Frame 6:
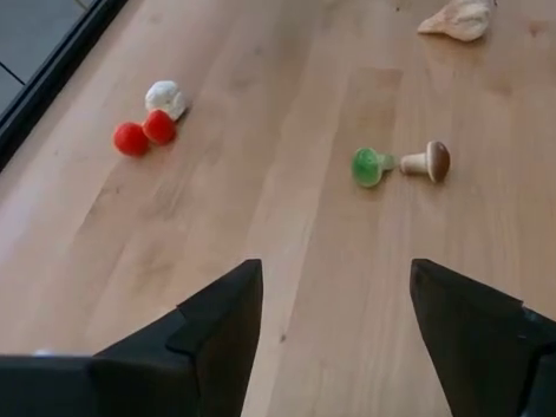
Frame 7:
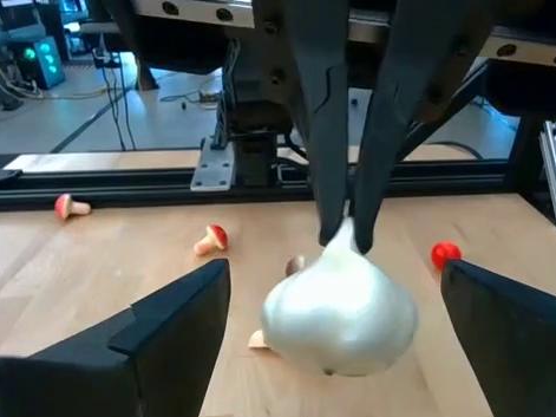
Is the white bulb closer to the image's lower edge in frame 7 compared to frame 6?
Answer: Yes.
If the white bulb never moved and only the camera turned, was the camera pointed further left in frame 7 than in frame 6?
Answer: Yes.
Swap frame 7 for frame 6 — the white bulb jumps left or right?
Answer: Left.
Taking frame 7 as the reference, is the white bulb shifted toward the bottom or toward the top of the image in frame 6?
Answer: Toward the top.
